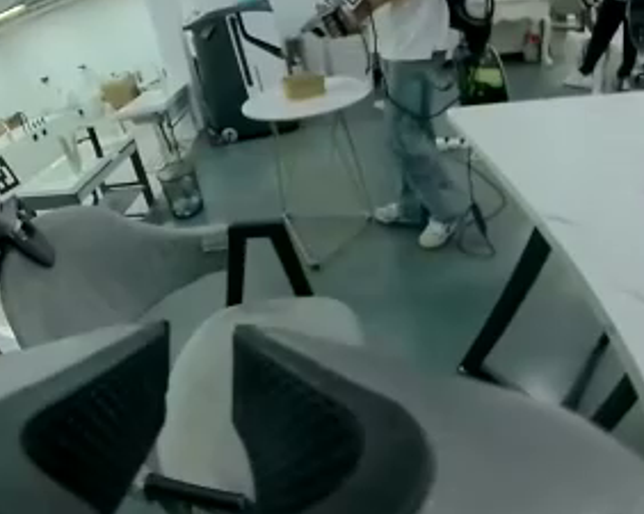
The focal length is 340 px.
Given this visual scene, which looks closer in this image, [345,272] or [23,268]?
[23,268]

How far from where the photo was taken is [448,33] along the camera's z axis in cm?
99.4

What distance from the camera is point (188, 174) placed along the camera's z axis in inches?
67.86

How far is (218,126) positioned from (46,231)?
2.368 metres

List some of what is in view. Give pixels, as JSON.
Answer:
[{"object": "backrest", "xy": [101, 272]}]

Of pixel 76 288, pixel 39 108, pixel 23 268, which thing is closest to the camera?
pixel 23 268

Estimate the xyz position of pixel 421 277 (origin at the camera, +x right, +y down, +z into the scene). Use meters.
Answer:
(0.379, 0.084, 1.405)

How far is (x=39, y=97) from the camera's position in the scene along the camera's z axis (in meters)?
3.522

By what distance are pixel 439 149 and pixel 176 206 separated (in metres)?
1.669

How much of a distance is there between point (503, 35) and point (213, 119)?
3.348 m

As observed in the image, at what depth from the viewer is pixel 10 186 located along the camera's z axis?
325 mm

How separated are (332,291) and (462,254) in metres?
0.554

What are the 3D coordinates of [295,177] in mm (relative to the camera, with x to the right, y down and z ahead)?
(-147, -477, 2077)

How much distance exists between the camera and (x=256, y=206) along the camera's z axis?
1861 mm

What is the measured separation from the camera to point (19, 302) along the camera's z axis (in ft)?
1.170

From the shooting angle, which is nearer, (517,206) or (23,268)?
(23,268)

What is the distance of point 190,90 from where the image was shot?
268.2 cm

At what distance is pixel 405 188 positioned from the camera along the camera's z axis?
1.502 m
